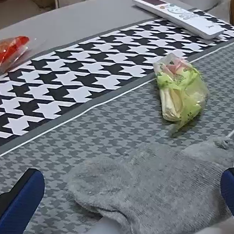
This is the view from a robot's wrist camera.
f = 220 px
1. Tell me the width of the green packet at pixel (x=180, y=89) in the real world.
about 4.5 centimetres
2. From the camera, how far is the green packet at pixel (x=180, y=89)?
about 18.7 centimetres
